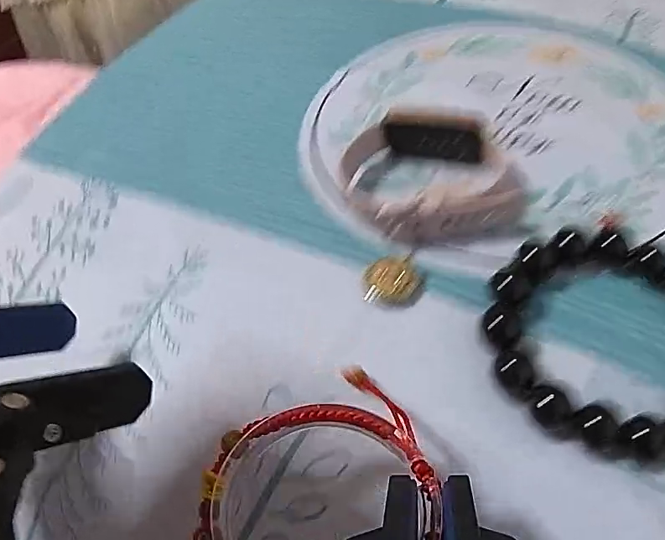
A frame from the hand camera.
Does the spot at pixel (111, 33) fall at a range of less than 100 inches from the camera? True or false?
true

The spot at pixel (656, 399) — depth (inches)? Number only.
5.3

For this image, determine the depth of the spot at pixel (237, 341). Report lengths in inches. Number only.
7.3

